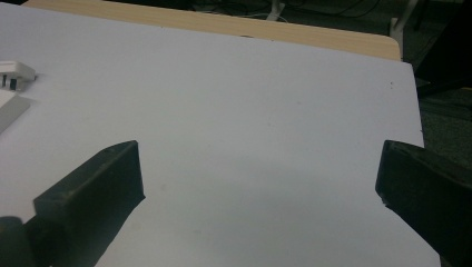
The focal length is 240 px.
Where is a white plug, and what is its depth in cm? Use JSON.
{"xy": [15, 70], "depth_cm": 32.8}
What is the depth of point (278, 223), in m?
0.222
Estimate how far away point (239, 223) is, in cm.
22.4
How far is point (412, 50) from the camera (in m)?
1.293
